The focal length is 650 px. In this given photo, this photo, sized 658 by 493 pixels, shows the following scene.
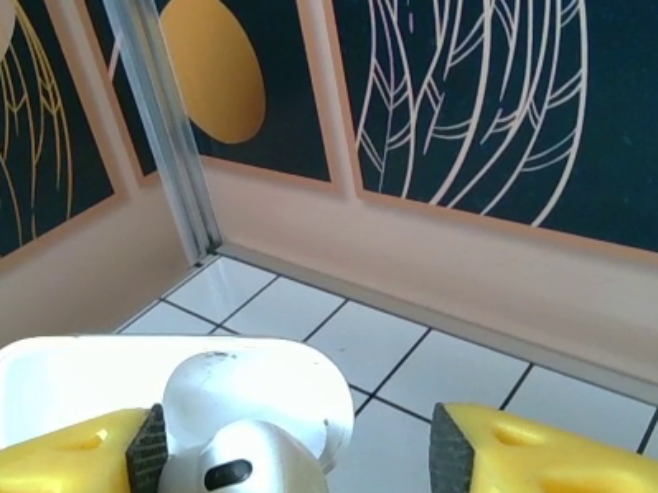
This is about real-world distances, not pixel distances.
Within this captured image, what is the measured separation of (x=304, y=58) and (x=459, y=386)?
33.0 cm

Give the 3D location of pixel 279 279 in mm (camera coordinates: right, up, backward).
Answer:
(-58, -37, -752)

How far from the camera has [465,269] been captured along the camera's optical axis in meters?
0.627

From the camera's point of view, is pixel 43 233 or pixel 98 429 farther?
pixel 43 233

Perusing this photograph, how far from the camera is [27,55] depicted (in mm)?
648

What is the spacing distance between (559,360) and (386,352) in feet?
0.493

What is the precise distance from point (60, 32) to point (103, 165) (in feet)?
0.521

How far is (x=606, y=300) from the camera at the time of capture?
1.801 feet

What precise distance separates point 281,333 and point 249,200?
7.71 inches

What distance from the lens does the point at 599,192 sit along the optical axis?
500mm

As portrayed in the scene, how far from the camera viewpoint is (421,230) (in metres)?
0.637

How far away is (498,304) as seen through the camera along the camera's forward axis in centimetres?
62.3

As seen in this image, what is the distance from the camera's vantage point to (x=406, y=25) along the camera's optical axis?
1.720ft

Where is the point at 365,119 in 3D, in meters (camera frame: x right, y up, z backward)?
(0.033, 0.119, -0.607)

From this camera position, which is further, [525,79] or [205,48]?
[205,48]

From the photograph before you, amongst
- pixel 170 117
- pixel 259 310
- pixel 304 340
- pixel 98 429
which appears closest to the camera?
pixel 98 429

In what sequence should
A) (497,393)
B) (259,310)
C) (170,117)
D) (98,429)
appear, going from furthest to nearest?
(170,117) > (259,310) > (497,393) > (98,429)

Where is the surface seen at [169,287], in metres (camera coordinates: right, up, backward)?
(-0.192, -0.049, -0.774)

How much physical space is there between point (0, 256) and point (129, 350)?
66.0cm

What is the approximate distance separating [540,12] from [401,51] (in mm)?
123

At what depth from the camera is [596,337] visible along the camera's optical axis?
1.877ft

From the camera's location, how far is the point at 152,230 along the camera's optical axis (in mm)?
825

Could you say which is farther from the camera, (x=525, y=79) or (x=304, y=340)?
(x=304, y=340)
